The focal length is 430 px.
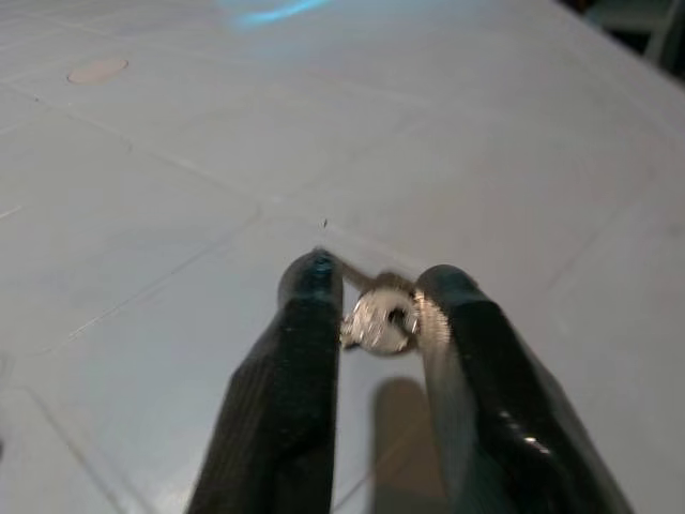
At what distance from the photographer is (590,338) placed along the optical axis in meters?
0.13

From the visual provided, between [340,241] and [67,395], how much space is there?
106 millimetres

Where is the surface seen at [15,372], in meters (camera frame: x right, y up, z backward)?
(-0.108, -0.039, -0.142)

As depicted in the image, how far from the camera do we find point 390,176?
206mm

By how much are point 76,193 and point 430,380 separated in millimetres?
207

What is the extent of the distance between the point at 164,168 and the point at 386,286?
0.477ft

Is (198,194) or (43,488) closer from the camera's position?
(43,488)

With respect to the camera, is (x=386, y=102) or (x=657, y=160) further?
(x=386, y=102)

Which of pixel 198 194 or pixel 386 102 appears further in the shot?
pixel 386 102

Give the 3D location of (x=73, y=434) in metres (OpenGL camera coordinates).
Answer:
(-0.078, -0.052, -0.124)

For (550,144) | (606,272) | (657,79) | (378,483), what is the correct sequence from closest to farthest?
1. (378,483)
2. (606,272)
3. (550,144)
4. (657,79)

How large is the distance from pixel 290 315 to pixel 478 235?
0.387 feet

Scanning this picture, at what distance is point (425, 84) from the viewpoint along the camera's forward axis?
0.28m

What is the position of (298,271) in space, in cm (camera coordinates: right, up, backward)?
(-1.0, -0.4, -9.9)

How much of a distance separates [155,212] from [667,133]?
0.25 metres

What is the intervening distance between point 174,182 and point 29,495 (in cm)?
14.4

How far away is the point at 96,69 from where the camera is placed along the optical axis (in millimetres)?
354

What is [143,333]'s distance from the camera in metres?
0.15

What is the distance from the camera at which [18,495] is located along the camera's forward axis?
11.3 cm

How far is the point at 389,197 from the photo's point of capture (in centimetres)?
19.3

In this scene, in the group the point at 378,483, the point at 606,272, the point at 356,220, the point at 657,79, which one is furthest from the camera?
the point at 657,79

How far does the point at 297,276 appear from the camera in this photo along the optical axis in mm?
94

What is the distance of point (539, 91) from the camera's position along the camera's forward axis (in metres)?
0.26
